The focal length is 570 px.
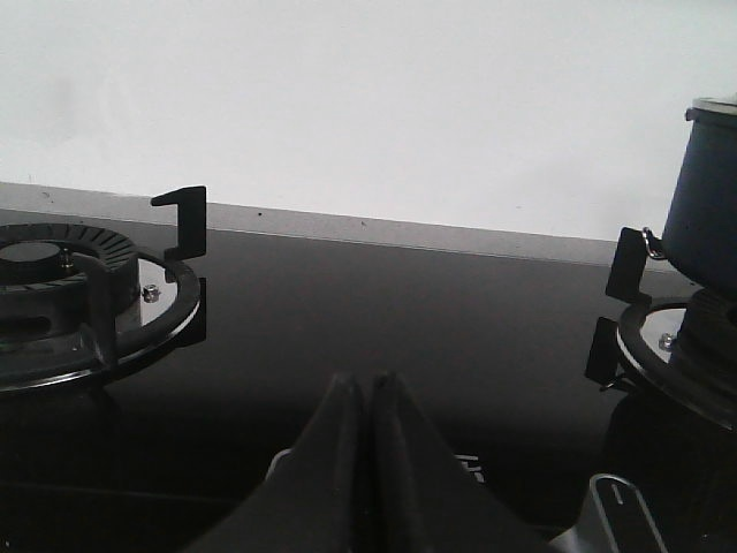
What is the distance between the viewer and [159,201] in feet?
1.206

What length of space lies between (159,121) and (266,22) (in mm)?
141

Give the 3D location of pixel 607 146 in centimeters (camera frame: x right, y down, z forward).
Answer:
(23.1, -10.3, 55.5)

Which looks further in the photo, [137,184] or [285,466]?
[137,184]

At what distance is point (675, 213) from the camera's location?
32.5cm

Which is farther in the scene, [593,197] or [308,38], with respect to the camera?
[593,197]

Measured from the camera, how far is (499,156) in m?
0.560

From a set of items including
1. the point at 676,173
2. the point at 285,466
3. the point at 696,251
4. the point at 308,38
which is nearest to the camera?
the point at 285,466

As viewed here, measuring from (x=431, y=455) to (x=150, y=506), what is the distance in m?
0.172

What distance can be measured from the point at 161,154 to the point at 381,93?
0.737 ft

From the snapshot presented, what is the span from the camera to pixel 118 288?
324 mm

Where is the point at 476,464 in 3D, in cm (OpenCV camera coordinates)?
(4.7, 9.3, 25.0)

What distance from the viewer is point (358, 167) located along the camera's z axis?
22.27 inches

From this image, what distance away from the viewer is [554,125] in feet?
1.798

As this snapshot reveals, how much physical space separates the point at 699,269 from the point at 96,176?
1.740 ft

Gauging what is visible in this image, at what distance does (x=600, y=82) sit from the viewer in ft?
1.750

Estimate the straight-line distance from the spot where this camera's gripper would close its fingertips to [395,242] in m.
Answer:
0.412

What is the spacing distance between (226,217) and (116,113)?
14.5cm

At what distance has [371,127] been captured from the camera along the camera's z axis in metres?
0.551

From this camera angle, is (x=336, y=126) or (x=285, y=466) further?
(x=336, y=126)

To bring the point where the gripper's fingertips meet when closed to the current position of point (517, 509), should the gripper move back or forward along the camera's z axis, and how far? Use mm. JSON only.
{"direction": "forward", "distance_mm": 112}

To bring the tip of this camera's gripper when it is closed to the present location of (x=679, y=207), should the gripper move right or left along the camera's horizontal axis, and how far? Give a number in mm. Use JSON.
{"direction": "right", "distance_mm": 173}

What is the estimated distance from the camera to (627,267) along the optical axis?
389 millimetres

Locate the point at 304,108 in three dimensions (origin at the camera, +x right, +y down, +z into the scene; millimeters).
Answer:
(-62, -139, 545)

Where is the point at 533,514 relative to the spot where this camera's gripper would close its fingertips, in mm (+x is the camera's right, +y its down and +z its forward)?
(65, 70, 110)

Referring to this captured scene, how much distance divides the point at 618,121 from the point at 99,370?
49.0 cm

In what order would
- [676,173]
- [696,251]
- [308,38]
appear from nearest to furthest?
[696,251], [308,38], [676,173]
